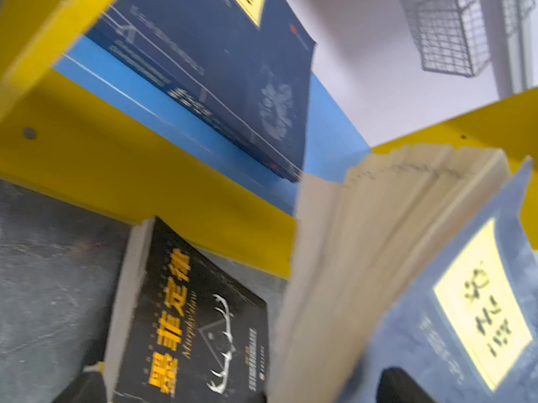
Q1. Are both of these false from the camera's view: 'the black book is right of the gripper' and 'the gripper is left of the black book'?
A1. Yes

Q2. If a hook dragged the black book horizontally until it lined up with the picture's centre, would it move left or right?
A2. Right

